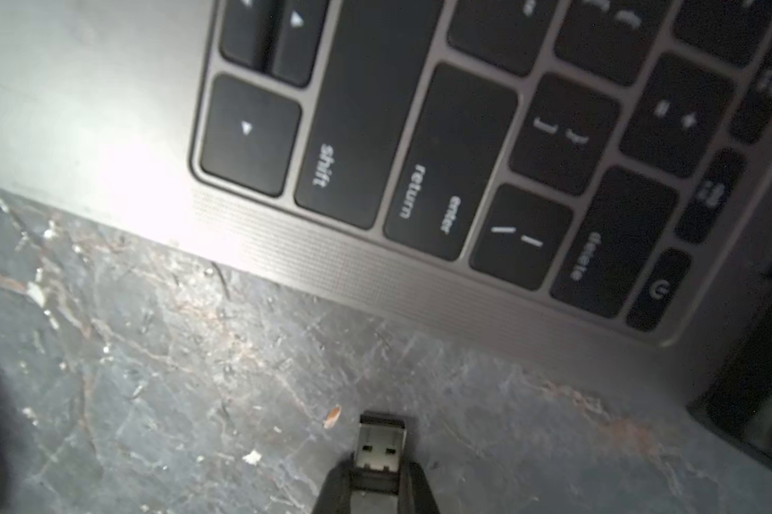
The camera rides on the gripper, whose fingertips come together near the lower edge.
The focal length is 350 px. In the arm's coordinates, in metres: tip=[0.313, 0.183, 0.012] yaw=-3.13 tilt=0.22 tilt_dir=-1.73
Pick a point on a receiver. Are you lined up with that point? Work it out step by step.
Receiver: at (381, 448)
Where the gripper would land: (375, 496)
Offset right in the picture ≈ 0.001 m
Offset up in the picture ≈ 0.014 m
Picture right, in the arm's axes = (cos(yaw), sin(yaw)) = (cos(-3.13), sin(-3.13)) = (-1.000, -0.012)
Picture up, in the arm's axes = (-sin(yaw), cos(yaw)) = (0.012, -1.000)
Move = offset right × picture right + offset up × picture up = 0.001 × (-1.000, -0.012) + 0.014 × (0.012, -1.000) = (-0.001, -0.014) m
Goal = tip + move = (0.313, 0.183) + (-0.001, -0.014) = (0.312, 0.169) m
Length of the move = √((-0.001)² + (-0.014)²) = 0.014 m
Lined up (within 0.02 m)? 0.014 < 0.02, so yes
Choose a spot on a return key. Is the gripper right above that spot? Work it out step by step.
Return key: at (427, 172)
Where the gripper would land: (375, 496)
Offset right in the picture ≈ 0.009 m
Offset up in the picture ≈ 0.078 m
Picture right, in the arm's axes = (cos(yaw), sin(yaw)) = (cos(-3.13), sin(-3.13)) = (-1.000, -0.012)
Picture up, in the arm's axes = (-sin(yaw), cos(yaw)) = (0.012, -1.000)
Move = offset right × picture right + offset up × picture up = 0.009 × (-1.000, -0.012) + 0.078 × (0.012, -1.000) = (-0.008, -0.078) m
Goal = tip + move = (0.313, 0.183) + (-0.008, -0.078) = (0.305, 0.105) m
Length of the move = √((-0.008)² + (-0.078)²) = 0.078 m
Lined up (within 0.02 m)? 0.078 ≥ 0.02, so no
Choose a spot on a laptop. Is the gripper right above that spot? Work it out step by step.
Laptop: at (42, 103)
Where the gripper would land: (375, 496)
Offset right in the picture ≈ -0.068 m
Offset up in the picture ≈ 0.090 m
Picture right, in the arm's axes = (cos(yaw), sin(yaw)) = (cos(-3.13), sin(-3.13)) = (-1.000, -0.012)
Picture up, in the arm's axes = (-sin(yaw), cos(yaw)) = (0.012, -1.000)
Move = offset right × picture right + offset up × picture up = -0.068 × (-1.000, -0.012) + 0.090 × (0.012, -1.000) = (0.069, -0.089) m
Goal = tip + move = (0.313, 0.183) + (0.069, -0.089) = (0.382, 0.094) m
Length of the move = √(0.069² + (-0.089)²) = 0.113 m
Lined up (within 0.02 m)? 0.113 ≥ 0.02, so no
